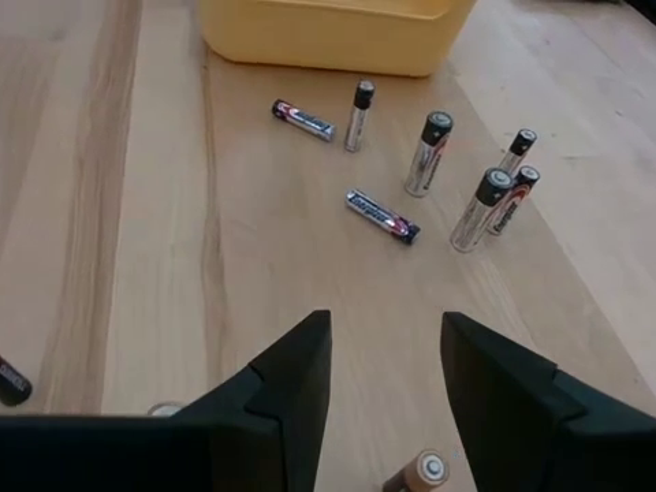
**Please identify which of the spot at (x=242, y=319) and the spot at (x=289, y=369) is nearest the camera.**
spot at (x=289, y=369)

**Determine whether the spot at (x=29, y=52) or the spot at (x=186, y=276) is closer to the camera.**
spot at (x=186, y=276)

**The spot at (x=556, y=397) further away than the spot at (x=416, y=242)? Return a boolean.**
False

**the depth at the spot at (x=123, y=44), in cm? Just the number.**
31

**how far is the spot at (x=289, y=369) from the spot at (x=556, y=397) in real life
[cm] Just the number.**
4

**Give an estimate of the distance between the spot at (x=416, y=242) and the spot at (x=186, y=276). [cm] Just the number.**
12

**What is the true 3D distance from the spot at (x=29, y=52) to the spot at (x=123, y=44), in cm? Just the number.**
6

